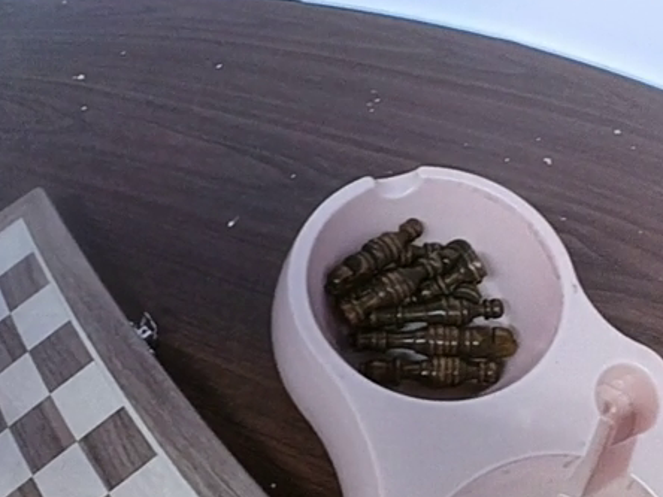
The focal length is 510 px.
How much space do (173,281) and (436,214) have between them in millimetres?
155

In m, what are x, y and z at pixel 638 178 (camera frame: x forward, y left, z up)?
(0.334, -0.232, 0.055)

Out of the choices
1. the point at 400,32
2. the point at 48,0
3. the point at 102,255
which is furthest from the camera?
the point at 48,0

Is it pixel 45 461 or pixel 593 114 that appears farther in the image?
pixel 593 114

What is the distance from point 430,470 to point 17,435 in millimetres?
196

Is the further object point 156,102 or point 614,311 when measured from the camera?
point 156,102

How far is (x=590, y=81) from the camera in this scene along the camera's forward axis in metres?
0.409

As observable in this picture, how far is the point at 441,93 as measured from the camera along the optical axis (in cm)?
38.8

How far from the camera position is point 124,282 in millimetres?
288

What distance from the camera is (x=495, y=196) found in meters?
0.255

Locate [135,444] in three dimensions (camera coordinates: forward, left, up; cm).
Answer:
(20.7, 9.0, -8.8)

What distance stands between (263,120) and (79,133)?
154mm

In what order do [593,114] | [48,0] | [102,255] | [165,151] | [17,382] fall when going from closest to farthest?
1. [17,382]
2. [102,255]
3. [165,151]
4. [593,114]
5. [48,0]

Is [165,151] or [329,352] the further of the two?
[165,151]

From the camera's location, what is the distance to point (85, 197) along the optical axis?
0.329 m

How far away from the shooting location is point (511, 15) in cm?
44.6

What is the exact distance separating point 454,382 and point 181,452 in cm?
13.1

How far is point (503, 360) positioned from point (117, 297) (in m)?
0.219

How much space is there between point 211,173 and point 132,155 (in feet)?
0.227

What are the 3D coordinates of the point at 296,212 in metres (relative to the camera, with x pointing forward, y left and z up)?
(0.316, 0.022, 0.022)

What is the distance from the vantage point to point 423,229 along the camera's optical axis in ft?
0.923

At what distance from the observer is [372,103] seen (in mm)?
379

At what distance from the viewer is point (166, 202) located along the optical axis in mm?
324
